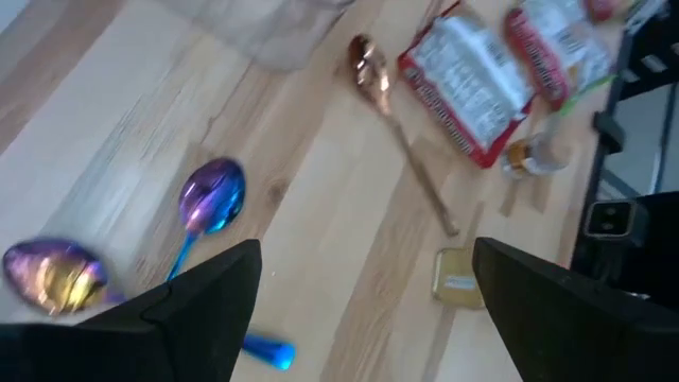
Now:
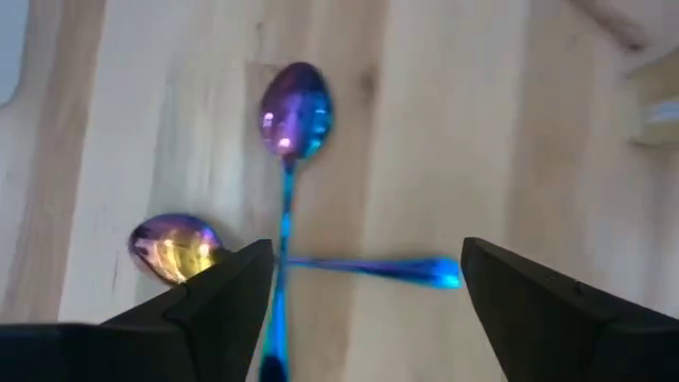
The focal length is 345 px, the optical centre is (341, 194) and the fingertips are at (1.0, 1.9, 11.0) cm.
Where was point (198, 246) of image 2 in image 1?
[78, 274]
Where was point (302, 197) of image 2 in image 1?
[194, 260]
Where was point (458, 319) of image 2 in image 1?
out of view
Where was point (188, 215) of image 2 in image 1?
[78, 246]
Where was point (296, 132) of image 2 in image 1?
[209, 207]
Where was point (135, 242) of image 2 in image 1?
[7, 253]
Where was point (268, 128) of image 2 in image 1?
[187, 198]
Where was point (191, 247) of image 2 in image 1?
[70, 273]
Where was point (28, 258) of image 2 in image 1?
out of view
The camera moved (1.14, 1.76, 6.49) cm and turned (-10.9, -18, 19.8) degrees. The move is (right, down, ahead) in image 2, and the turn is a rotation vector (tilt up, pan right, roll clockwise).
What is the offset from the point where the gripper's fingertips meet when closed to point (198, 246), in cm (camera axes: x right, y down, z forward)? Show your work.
In image 1: (78, 274)
Lens distortion: small
Corrected for the turn = (78, 274) rotated by (10.9, 18, -19.8) degrees = (248, 253)
Shift in x = 248 - 198 = 50 px
Pixels from centre = 248 - 341 = -93 px
Depth = (focal length * move right - pixels from centre * move ahead) / shift = (345 * 1.14 - (-93) * 6.49) / 50 = (393.3 - (-603.57)) / 50 = 996.87 / 50 = 19.9 cm
Right of the camera = (x - centre x) * depth / focal length = (198 - 341) * 19.9 / 345 = -8.2 cm
Down from the camera = (y - centre y) * depth / focal length = (246 - 194) * 19.9 / 345 = 3.0 cm
From the fingertips = (right, down, depth) - fingertips = (-8.2, 3.0, 19.9) - (1.0, 1.9, 11.0) = (-9.2, 1.1, 8.9) cm
Would closing now pinch that exact spot? no
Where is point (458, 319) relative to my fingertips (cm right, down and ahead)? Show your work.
In image 1: out of view, so can't triangulate
Depth by eye ≈ 21.0 cm
Right of the camera = (x - centre x) * depth / focal length = (458 - 341) * 21.0 / 345 = 7.1 cm
Down from the camera = (y - centre y) * depth / focal length = (319 - 194) * 21.0 / 345 = 7.6 cm
From the fingertips = (right, down, depth) - fingertips = (7.1, 7.6, 21.0) - (1.0, 1.9, 11.0) = (6.1, 5.7, 10.0) cm
Would closing now pinch that exact spot? no
